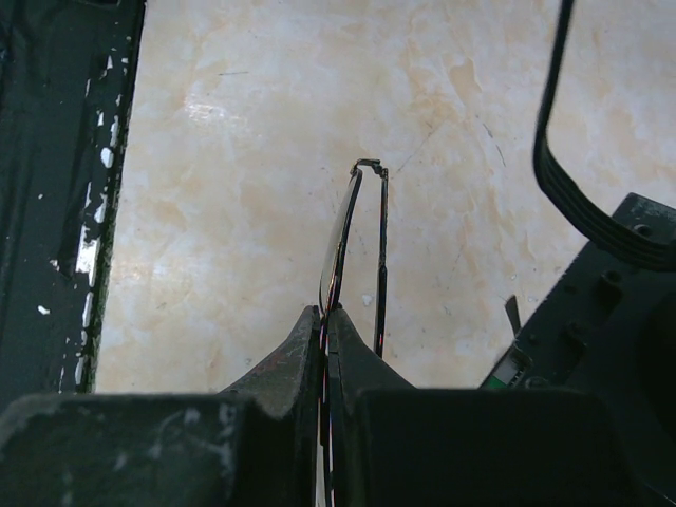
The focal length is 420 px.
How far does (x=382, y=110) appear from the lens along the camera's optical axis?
0.312 meters

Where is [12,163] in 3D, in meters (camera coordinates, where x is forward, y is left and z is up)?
(0.229, 0.183, 0.053)

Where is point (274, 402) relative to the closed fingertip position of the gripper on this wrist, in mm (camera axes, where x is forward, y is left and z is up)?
(-82, 7, -4)

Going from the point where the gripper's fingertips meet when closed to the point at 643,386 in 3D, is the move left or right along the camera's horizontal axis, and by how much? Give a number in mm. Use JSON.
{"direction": "right", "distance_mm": 73}

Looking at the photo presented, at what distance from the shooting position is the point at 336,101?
0.301m

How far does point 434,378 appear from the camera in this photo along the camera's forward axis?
0.988ft

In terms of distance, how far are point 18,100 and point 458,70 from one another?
30.8 centimetres

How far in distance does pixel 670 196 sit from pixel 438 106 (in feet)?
0.873

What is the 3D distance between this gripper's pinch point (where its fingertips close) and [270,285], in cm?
12.9

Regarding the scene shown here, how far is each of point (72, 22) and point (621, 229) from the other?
1.005 feet

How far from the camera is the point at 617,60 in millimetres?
402

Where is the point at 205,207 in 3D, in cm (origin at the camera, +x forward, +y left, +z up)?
(26.4, 8.5, 3.2)

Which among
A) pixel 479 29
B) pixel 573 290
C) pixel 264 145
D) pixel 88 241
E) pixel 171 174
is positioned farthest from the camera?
pixel 479 29

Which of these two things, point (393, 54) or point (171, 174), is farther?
point (393, 54)

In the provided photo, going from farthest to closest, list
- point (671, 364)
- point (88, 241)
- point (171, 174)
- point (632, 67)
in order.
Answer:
point (632, 67) → point (171, 174) → point (88, 241) → point (671, 364)

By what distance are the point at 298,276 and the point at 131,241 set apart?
105mm

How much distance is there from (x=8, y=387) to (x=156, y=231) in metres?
0.112

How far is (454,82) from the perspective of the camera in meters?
0.337

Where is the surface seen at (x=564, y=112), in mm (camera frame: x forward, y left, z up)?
(372, -206, 131)

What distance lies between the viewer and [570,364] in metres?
0.102

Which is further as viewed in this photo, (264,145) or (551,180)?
(264,145)

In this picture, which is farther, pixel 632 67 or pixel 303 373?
pixel 632 67

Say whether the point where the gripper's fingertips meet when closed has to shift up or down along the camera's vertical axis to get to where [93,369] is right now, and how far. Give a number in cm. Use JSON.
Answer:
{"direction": "down", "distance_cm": 4.4}

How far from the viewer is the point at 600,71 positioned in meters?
0.393

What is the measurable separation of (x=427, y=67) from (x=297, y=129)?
0.125 metres

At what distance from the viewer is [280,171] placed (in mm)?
282

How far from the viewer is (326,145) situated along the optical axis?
0.295 meters
